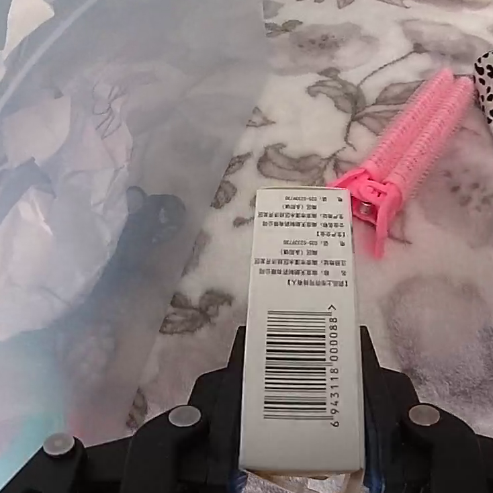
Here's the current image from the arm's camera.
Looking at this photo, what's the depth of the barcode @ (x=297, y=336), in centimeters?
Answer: Depth: 8.6 cm.
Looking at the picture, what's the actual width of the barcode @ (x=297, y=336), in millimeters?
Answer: Around 13 mm across.
